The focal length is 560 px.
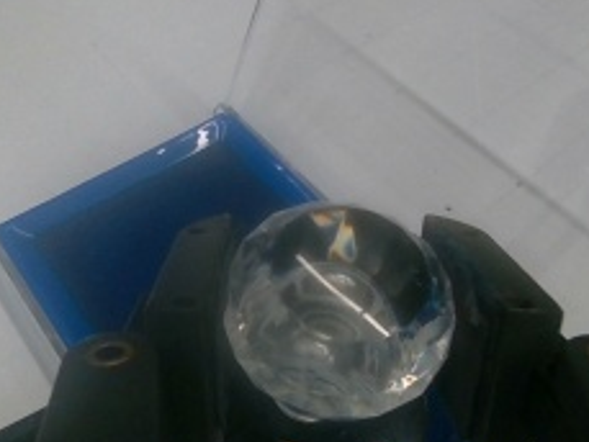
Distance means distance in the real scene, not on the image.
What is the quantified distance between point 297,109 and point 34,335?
123mm

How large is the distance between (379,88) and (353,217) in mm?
152

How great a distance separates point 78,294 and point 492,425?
0.362 feet

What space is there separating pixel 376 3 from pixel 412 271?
21.0cm

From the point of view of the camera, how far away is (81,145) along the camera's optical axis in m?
0.199

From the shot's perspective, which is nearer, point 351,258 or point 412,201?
point 351,258

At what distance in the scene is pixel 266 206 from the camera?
6.68 inches

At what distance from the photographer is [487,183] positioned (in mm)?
203

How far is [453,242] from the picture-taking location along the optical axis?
0.094 metres

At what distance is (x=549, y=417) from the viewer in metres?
0.073

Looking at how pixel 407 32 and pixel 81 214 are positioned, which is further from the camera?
pixel 407 32

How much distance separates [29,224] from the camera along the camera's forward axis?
158 millimetres

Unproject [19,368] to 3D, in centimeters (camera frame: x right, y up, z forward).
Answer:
(-7.5, -4.0, 14.9)

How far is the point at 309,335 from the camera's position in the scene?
0.082 meters

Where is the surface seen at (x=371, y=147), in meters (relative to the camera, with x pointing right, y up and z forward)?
(0.028, 0.027, 0.209)

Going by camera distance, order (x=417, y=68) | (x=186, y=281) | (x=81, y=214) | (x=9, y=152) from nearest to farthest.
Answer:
(x=186, y=281) → (x=81, y=214) → (x=9, y=152) → (x=417, y=68)

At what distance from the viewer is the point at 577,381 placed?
2.60 inches
